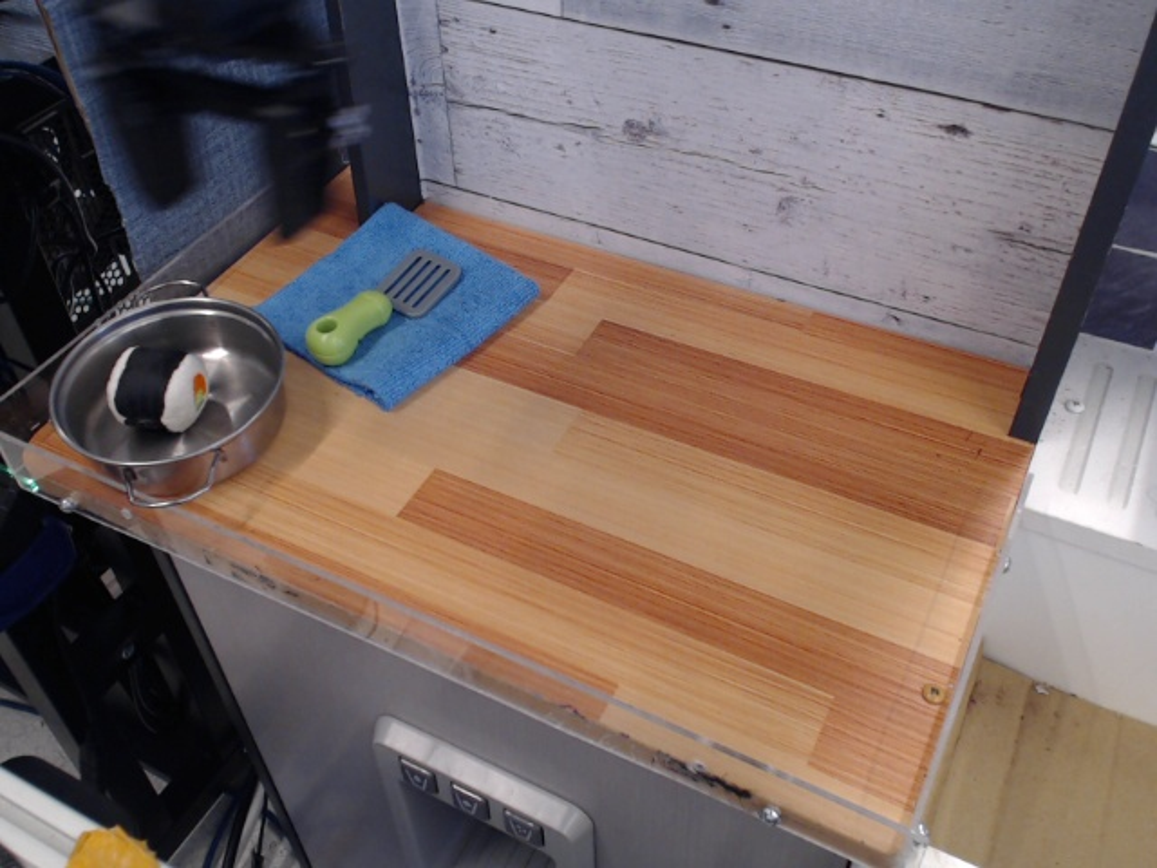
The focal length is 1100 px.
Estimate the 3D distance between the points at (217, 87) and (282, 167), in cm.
3.6
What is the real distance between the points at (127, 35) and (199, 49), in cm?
2.8
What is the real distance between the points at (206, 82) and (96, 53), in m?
0.039
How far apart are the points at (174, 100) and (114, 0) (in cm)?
3.8
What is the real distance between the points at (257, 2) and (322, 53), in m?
0.037
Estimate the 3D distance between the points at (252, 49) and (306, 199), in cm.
4.9
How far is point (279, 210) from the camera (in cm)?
36.6
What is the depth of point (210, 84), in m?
0.359
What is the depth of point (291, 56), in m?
0.333
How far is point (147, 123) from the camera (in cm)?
38.3
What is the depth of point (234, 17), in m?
0.343
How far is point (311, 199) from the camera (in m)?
0.378
